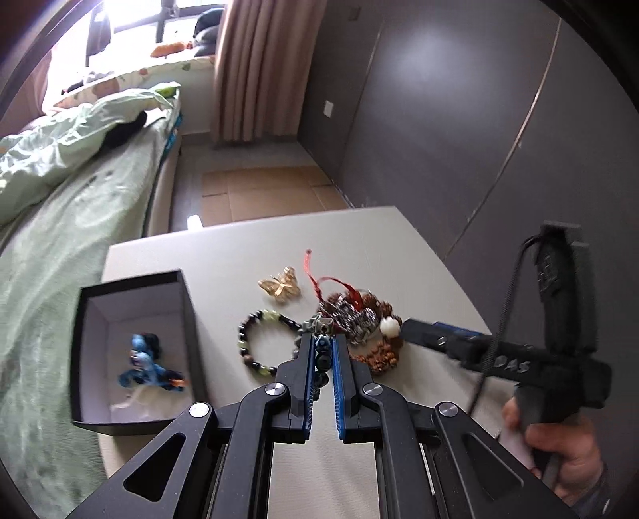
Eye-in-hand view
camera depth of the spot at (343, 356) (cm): 10.2
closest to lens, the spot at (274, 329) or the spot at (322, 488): spot at (322, 488)
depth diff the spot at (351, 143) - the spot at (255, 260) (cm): 76.5
